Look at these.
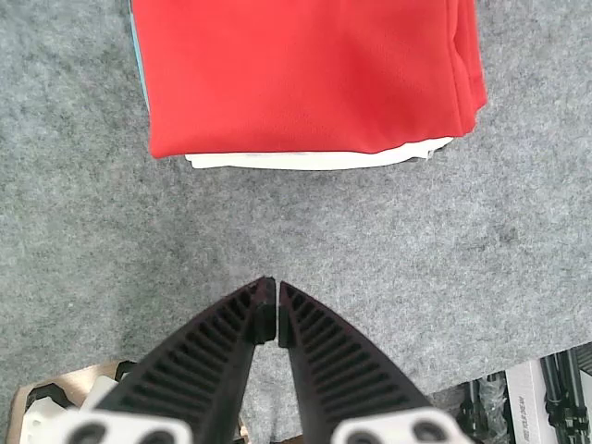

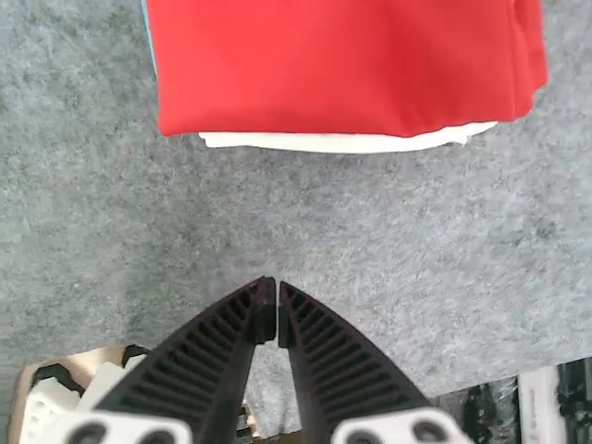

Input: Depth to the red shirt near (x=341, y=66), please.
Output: From the viewpoint of this photo, the red shirt near (x=341, y=66) is 15.4cm away.
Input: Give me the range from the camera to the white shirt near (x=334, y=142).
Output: The depth at the white shirt near (x=334, y=142) is 19.4cm.
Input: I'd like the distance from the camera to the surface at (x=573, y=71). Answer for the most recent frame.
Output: The range from the camera to the surface at (x=573, y=71) is 23.6cm.
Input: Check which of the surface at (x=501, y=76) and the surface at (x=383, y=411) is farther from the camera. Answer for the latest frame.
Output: Given the surface at (x=501, y=76) and the surface at (x=383, y=411), the farther one from the lens is the surface at (x=501, y=76).
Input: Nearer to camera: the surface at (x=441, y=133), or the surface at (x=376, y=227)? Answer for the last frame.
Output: Looking at the surface at (x=441, y=133) and the surface at (x=376, y=227), the camera sits closer to the surface at (x=441, y=133).
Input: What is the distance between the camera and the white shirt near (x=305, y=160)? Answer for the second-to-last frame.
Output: The picture puts the white shirt near (x=305, y=160) at a depth of 21.4cm.
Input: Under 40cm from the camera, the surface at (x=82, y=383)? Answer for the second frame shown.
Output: Yes
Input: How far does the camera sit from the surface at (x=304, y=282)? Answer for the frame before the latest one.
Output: The distance between the lens and the surface at (x=304, y=282) is 27.1cm.
